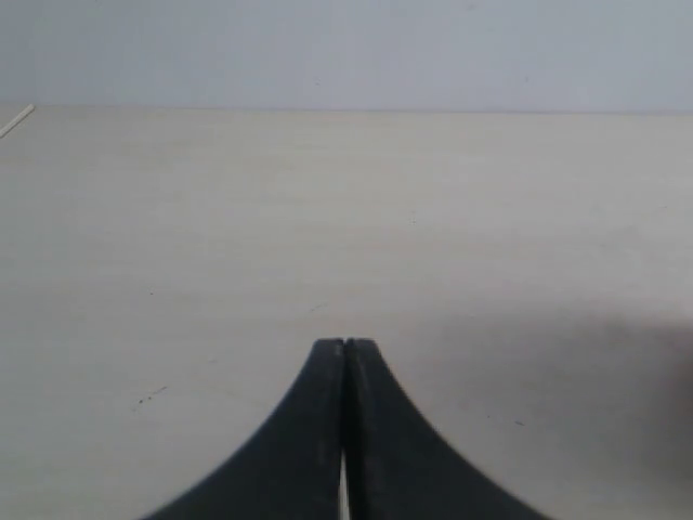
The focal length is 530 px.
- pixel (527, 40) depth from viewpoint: 628 mm
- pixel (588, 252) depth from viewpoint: 440 mm
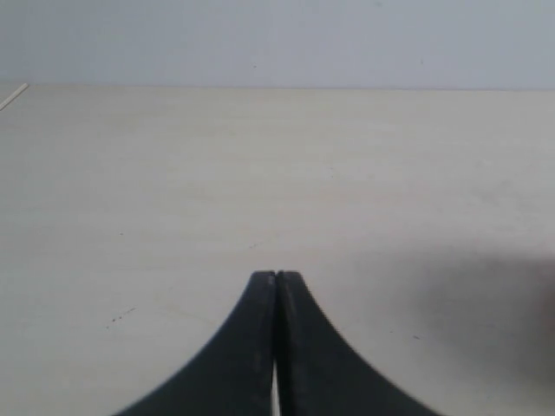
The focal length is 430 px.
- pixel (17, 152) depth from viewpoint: 510 mm
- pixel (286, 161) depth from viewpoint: 500 mm
